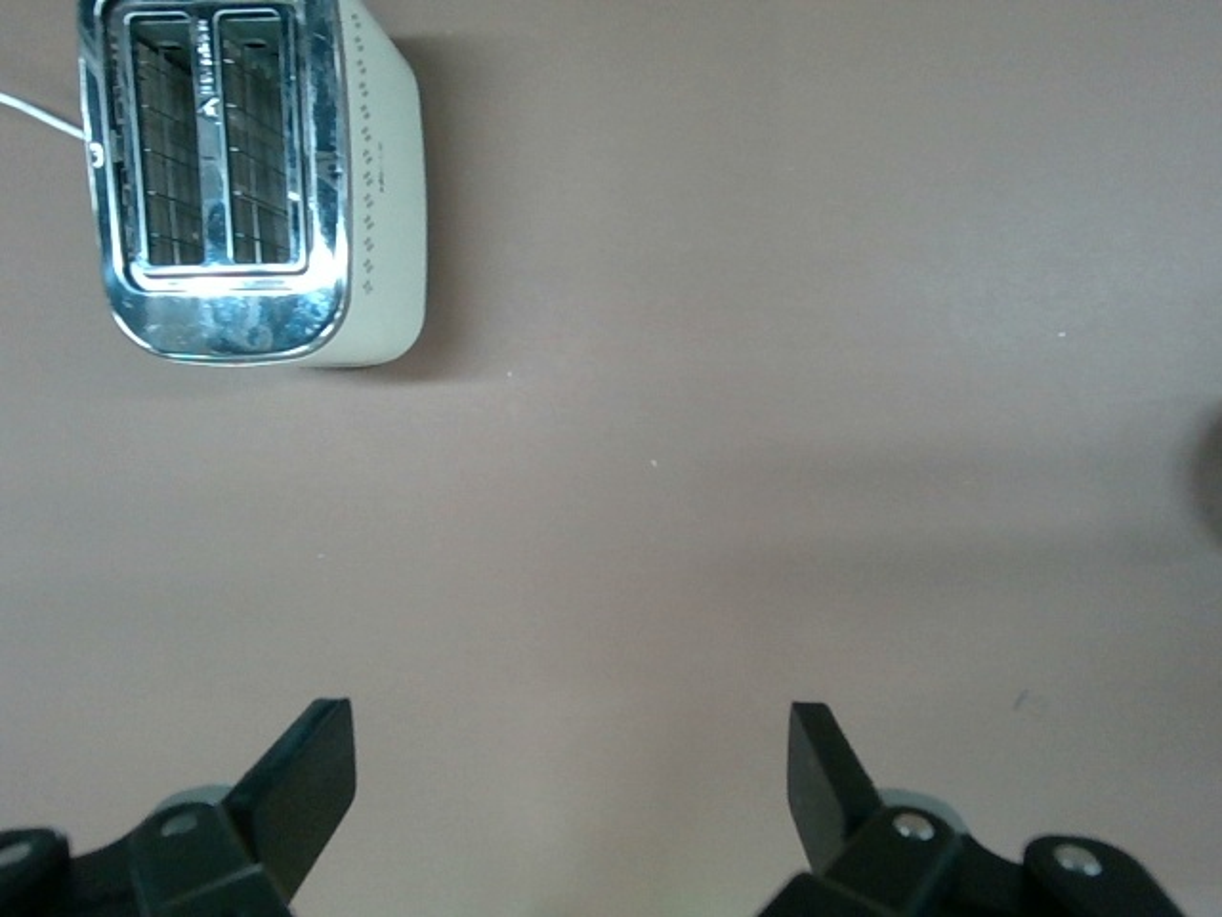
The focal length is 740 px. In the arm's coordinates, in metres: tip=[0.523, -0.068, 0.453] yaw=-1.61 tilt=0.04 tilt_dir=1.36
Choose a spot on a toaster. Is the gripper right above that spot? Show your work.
Toaster: at (256, 142)
Where the gripper would land: (629, 497)
Offset right in the picture: about -0.222 m
Offset up in the picture: about 0.243 m
Picture right, in the arm's axes = (cos(yaw), sin(yaw)) = (cos(-1.61), sin(-1.61)) = (-0.039, -0.999)
Picture up, in the arm's axes = (-sin(yaw), cos(yaw)) = (0.999, -0.039)
Move = offset right * picture right + offset up * picture up = -0.222 * (-0.039, -0.999) + 0.243 * (0.999, -0.039) = (0.251, 0.212) m
Target = tip + move = (0.523, -0.068) + (0.251, 0.212) = (0.774, 0.144) m
Length of the move = sqrt(0.251^2 + 0.212^2) = 0.329 m
Lined up (within 0.02 m)? 0.329 >= 0.02, so no
